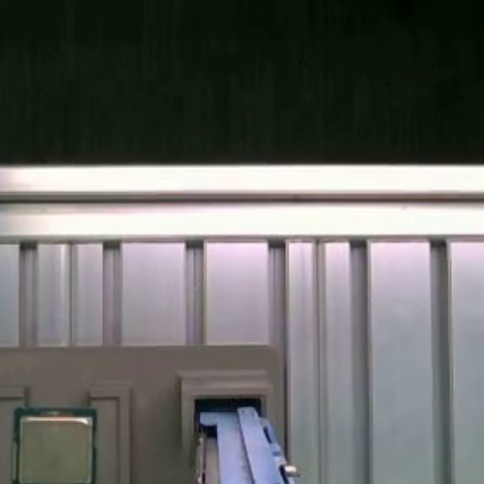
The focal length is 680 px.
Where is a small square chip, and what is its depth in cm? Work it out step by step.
Position in the image: (53, 438)
Opposite edges: (14, 451), (94, 451)
Size in the image = 94 - 14 = 80 px
Physical size ≈ 3.6 cm
Depth = focal length · physical size / size in the image = 680 · 3.6 / 80 = 30.6 cm
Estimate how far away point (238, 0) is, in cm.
116.5
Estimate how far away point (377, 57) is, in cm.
116.6
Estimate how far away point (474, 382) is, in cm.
32.8
